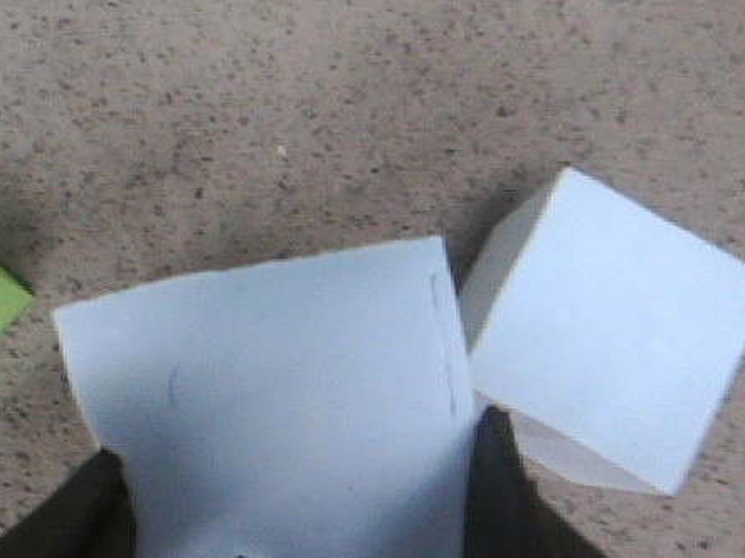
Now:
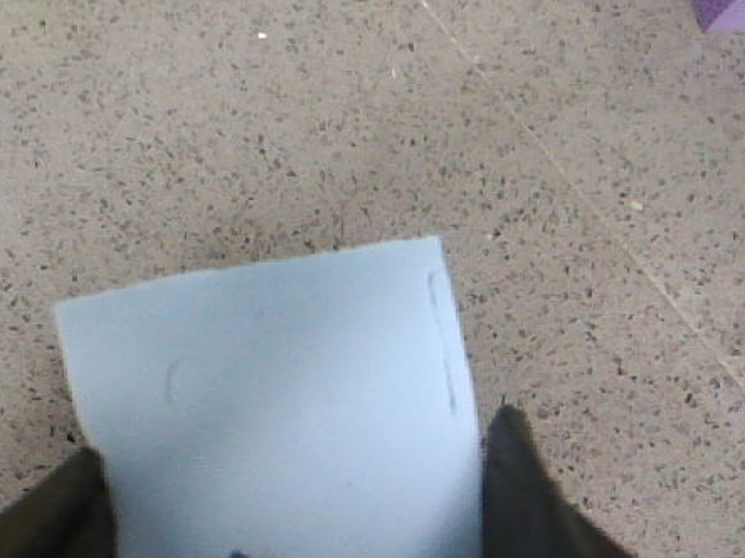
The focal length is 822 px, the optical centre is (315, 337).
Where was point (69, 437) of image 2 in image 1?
hidden
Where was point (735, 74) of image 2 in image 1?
out of view
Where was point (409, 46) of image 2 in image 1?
out of view
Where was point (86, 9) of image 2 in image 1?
out of view
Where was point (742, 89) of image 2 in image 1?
out of view
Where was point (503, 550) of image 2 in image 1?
on the gripper
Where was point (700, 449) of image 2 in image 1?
out of view
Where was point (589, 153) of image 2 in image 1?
out of view
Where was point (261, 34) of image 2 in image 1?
out of view
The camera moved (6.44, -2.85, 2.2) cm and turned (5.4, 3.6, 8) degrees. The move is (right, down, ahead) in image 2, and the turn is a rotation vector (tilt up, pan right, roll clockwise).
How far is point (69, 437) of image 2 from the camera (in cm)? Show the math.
Same point in image 1: hidden, so can't triangulate
Estimated depth: about 23.4 cm
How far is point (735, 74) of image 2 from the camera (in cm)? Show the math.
Same point in image 1: out of view, so can't triangulate
Estimated depth: about 28.4 cm
